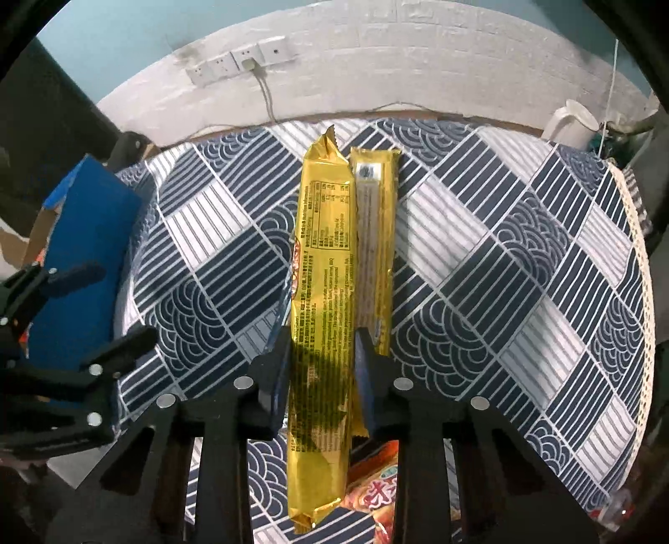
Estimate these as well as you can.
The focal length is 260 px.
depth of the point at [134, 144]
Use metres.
~0.753 m
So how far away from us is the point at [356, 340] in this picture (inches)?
~4.3 in
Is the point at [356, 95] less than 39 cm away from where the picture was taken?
no
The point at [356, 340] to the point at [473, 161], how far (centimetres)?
~19.9 cm
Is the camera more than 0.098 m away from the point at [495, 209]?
yes
